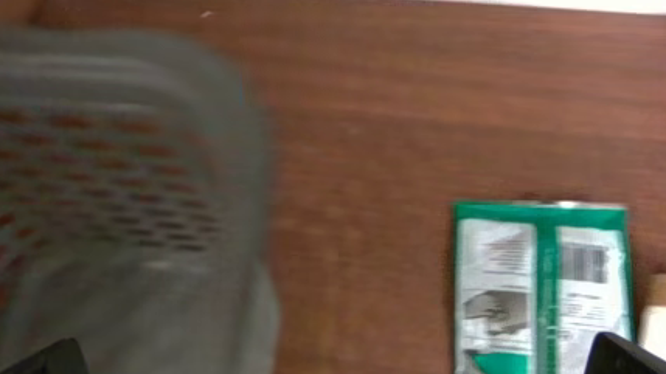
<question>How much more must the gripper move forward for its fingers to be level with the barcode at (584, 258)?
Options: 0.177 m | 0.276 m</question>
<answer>0.276 m</answer>
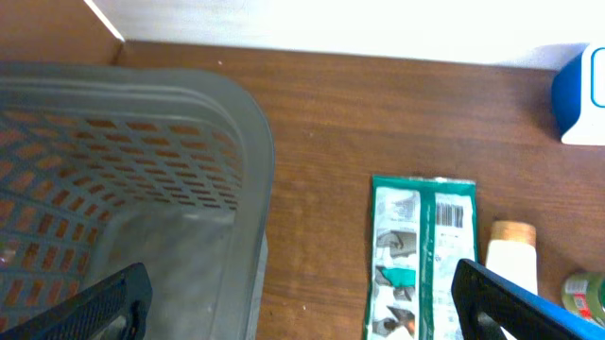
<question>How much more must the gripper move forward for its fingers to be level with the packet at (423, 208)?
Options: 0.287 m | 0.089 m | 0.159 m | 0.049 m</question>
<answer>0.287 m</answer>
